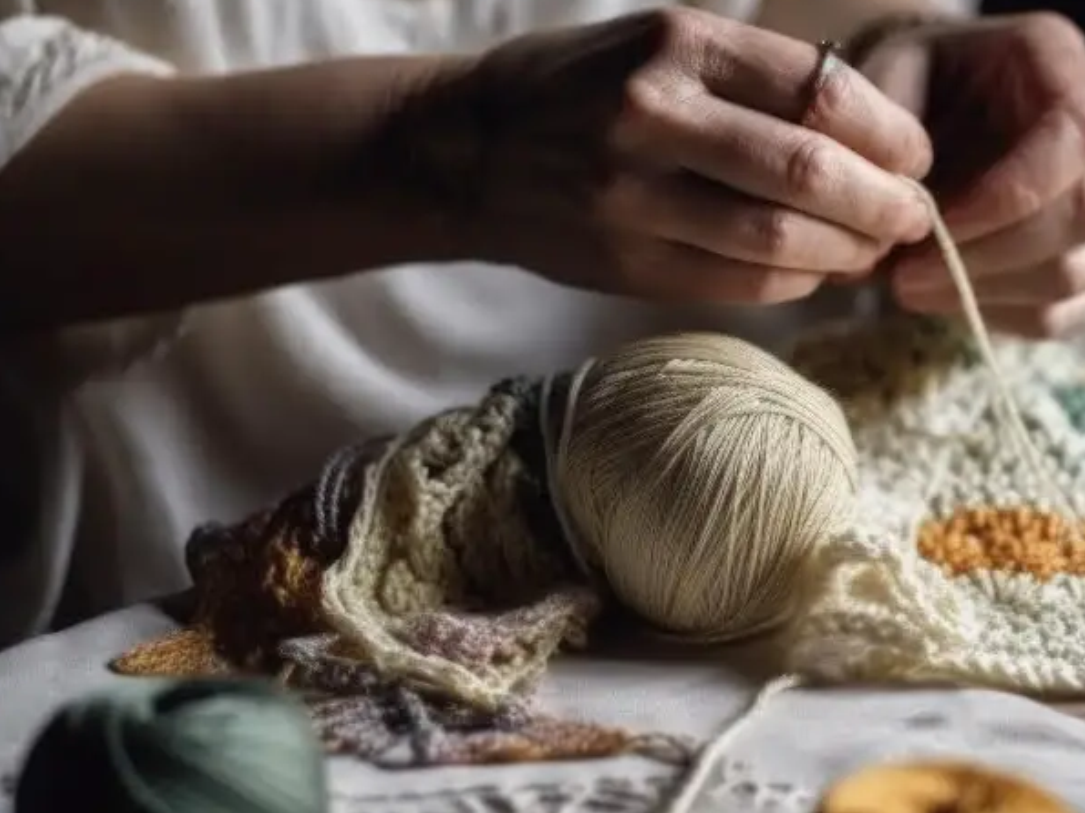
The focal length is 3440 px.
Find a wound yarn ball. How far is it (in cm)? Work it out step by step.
Pixel: (702, 480)
Opposite edges: (615, 356), (790, 611)
Apparent size = √((790 - 615)² + (611 - 356)²) = 309 px
Physical size ≈ 8.7 cm
Distance = focal length × physical size / apparent size = 3440 × 8.7 / 309 = 96.9 cm
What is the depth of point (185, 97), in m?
1.064
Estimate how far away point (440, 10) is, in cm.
119.2
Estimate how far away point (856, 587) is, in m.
0.967
